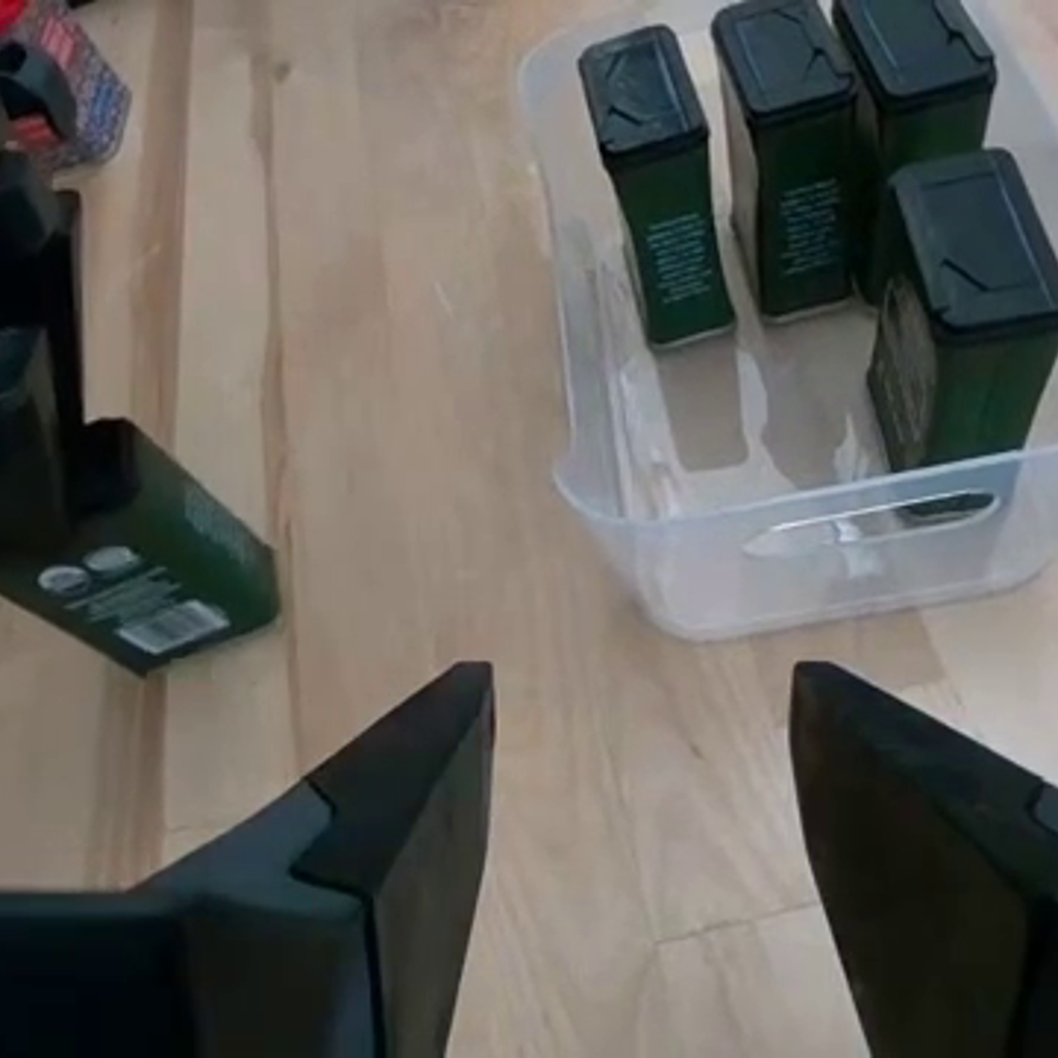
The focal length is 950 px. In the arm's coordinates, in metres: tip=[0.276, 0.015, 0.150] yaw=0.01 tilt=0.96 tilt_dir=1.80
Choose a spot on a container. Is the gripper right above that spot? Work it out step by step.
Container: pixel (727, 483)
Where the gripper would land: (775, 931)
Offset right in the picture ≈ 0.001 m
Offset up in the picture ≈ 0.134 m
Picture right, in the arm's axes = (cos(yaw), sin(yaw)) = (cos(0.01), sin(0.01)) = (1.000, 0.010)
Picture up, in the arm's axes = (-sin(yaw), cos(yaw)) = (-0.010, 1.000)
Move = offset right * picture right + offset up * picture up = 0.001 * (1.000, 0.010) + 0.134 * (-0.010, 1.000) = (0.000, 0.134) m
New position = tip + move = (0.276, 0.015) + (0.000, 0.134) = (0.276, 0.149) m
Length of the move = sqrt(0.000^2 + 0.134^2) = 0.134 m
Lined up (within 0.02 m)? 0.134 >= 0.02, so no
